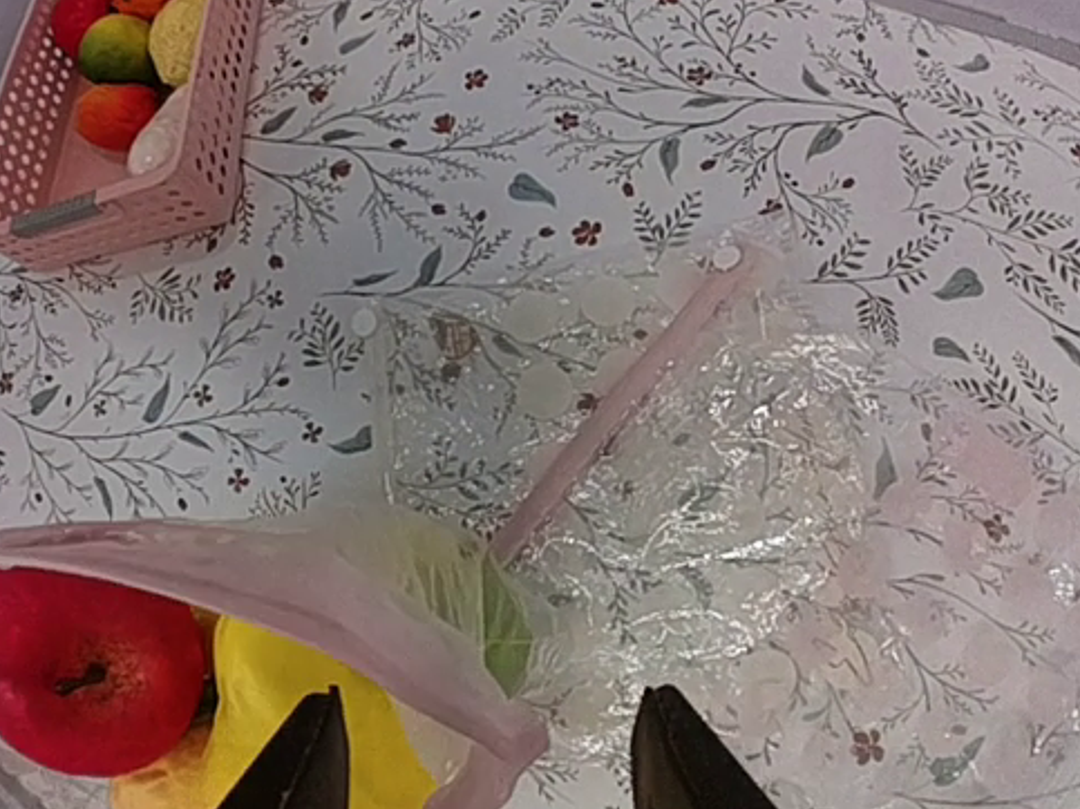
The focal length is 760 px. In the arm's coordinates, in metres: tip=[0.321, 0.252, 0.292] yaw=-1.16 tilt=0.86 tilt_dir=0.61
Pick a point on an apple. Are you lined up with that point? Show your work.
Apple: at (86, 667)
Where the gripper would land if it went straight down: (620, 655)
Error right in the image ~ -0.128 m
Error up in the image ~ -0.002 m
Image right, in the arm's axes = (cos(yaw), sin(yaw)) = (cos(-1.16), sin(-1.16)) = (0.399, -0.917)
Image up, in the arm's axes = (-sin(yaw), cos(yaw)) = (0.917, 0.399)
Move = error right * image right + error up * image up = -0.128 * (0.399, -0.917) + (-0.002) * (0.917, 0.399) = (-0.053, 0.117) m
Goal = tip + move = (0.321, 0.252) + (-0.053, 0.117) = (0.268, 0.369) m
Length of the move = sqrt((-0.053)**2 + 0.117**2) = 0.128 m
Lined up (within 0.02 m)? 0.128 >= 0.02, so no
